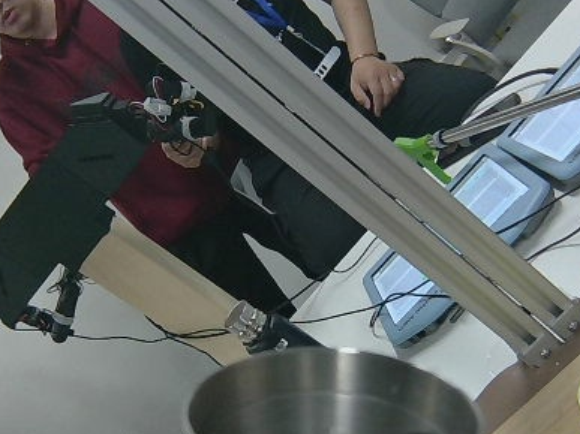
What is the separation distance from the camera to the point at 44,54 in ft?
6.331

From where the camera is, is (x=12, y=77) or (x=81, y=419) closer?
(x=12, y=77)

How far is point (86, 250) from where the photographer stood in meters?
1.168

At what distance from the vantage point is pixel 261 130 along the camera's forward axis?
20.25 inches

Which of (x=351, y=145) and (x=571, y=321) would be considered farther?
(x=571, y=321)

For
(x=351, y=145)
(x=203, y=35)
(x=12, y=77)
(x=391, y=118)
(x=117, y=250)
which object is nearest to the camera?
(x=203, y=35)

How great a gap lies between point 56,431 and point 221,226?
1363 millimetres

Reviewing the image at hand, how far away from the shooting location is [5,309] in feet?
3.880

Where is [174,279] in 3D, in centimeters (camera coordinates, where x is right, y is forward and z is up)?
(-20.1, 120.5, -10.8)

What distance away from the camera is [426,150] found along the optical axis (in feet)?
3.694

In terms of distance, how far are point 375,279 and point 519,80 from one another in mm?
426

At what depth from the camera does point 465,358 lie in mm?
870

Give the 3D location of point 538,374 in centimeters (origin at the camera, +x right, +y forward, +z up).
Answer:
(21.5, 60.2, -13.7)

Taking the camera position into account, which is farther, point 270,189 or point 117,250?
point 270,189

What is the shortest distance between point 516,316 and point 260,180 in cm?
107.7

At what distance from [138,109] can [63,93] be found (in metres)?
0.891

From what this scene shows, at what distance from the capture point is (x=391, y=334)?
3.219ft

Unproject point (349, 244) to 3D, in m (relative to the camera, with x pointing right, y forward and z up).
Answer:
(0.117, 1.369, -0.055)

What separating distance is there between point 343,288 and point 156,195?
0.695 meters

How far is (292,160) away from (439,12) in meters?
1.831

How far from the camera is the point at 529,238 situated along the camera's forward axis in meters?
0.921

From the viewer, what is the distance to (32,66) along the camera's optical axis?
1926 millimetres

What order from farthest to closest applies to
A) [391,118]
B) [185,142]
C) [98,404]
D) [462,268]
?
1. [98,404]
2. [391,118]
3. [185,142]
4. [462,268]
